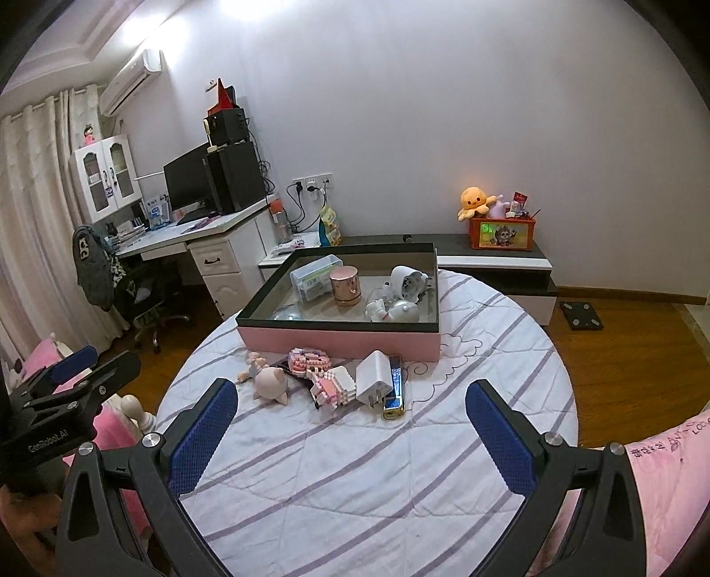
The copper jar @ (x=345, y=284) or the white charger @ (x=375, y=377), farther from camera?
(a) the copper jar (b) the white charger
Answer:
(a)
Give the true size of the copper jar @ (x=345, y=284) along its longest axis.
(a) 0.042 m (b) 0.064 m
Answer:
(b)
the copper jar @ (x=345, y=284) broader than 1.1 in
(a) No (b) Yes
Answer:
(b)
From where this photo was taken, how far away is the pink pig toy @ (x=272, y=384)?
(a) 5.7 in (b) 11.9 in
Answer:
(b)
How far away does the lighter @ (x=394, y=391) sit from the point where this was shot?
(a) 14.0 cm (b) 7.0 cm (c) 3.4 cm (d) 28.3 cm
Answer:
(d)
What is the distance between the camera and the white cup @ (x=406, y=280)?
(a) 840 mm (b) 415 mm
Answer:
(b)
